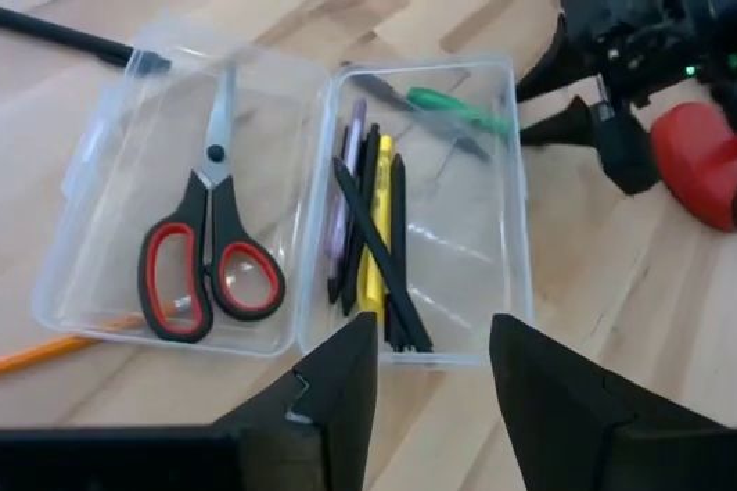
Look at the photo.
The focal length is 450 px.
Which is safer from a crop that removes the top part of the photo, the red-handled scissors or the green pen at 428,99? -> the red-handled scissors
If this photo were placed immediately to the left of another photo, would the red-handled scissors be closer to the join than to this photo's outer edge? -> no
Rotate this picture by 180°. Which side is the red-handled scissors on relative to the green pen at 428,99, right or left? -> right
